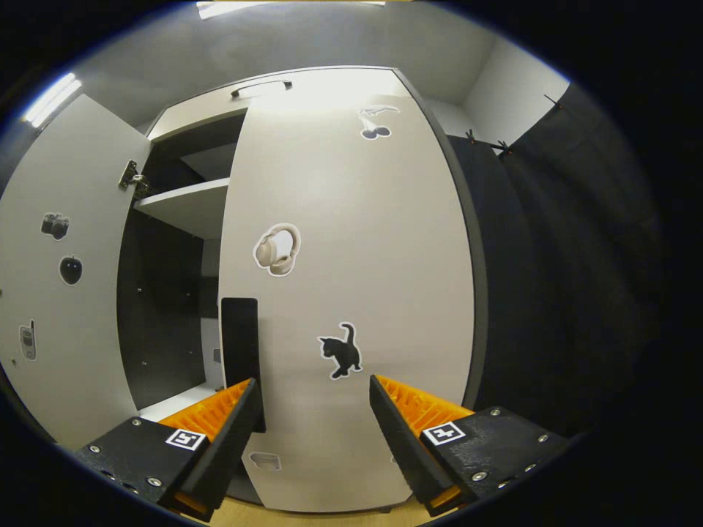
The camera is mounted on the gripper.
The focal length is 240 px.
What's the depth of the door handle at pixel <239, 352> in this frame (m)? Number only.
0.156
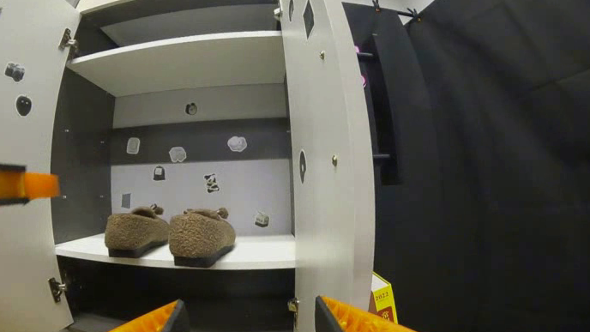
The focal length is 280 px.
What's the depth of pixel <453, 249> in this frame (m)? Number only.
0.795
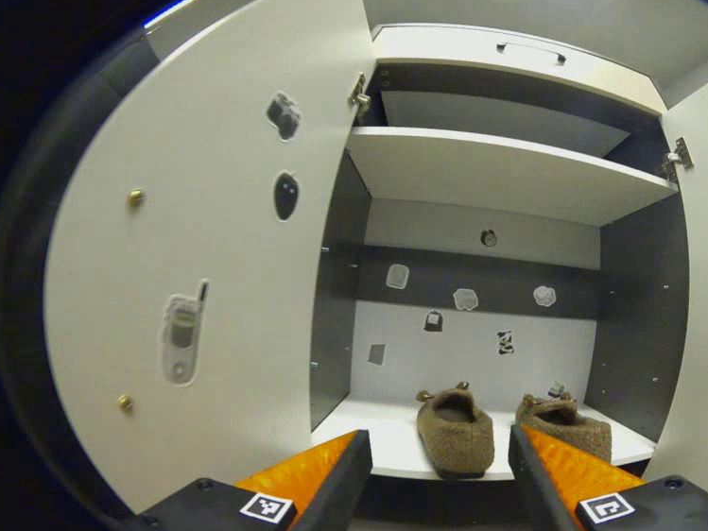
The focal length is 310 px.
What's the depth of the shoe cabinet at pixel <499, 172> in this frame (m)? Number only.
0.409
